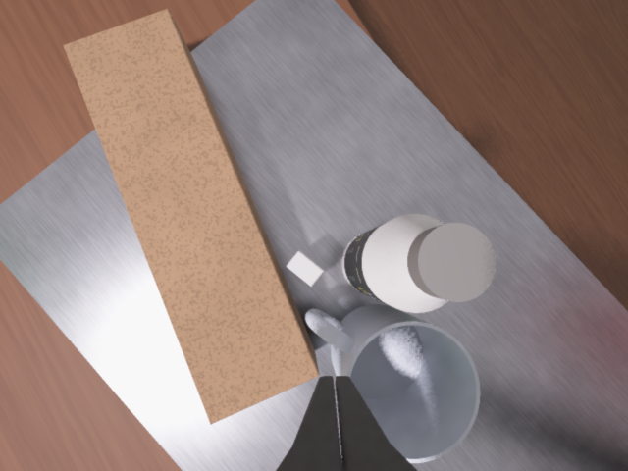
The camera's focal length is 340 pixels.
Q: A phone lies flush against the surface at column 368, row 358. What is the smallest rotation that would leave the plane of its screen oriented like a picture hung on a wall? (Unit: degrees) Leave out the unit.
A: 90
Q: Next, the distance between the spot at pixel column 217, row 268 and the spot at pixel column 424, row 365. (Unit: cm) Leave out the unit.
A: 17.0
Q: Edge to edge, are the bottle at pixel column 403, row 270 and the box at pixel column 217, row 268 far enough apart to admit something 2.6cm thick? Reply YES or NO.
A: YES
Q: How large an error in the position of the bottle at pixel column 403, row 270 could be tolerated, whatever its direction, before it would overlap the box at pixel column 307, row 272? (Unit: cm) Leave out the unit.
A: 1.9
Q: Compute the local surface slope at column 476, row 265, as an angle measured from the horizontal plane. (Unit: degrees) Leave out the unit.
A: 0
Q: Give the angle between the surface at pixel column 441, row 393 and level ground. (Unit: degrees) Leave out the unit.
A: 90
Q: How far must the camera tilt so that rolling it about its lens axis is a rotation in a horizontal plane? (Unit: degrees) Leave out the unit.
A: 6
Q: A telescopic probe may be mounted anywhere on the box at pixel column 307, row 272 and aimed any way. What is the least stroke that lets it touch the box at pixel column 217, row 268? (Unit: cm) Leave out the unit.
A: 0.7
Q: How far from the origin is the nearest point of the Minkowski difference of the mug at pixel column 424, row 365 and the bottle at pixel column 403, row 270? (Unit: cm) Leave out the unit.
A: 0.7
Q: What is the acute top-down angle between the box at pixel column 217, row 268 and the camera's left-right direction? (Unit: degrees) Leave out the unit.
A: 67
